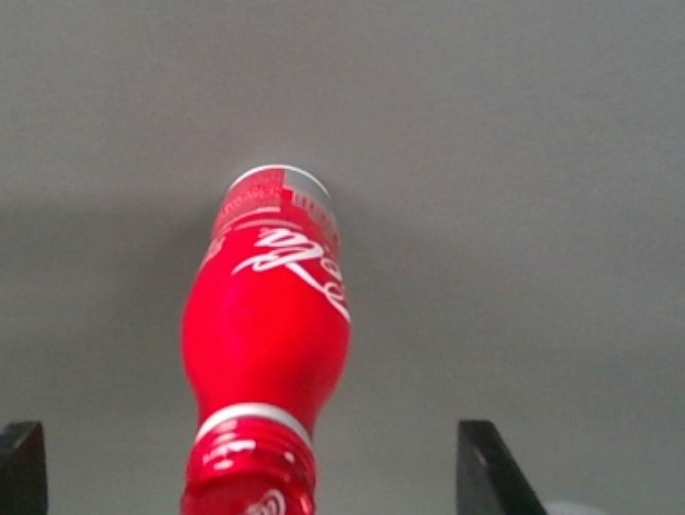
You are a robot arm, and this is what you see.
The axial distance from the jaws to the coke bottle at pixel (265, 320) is 3 centimeters.
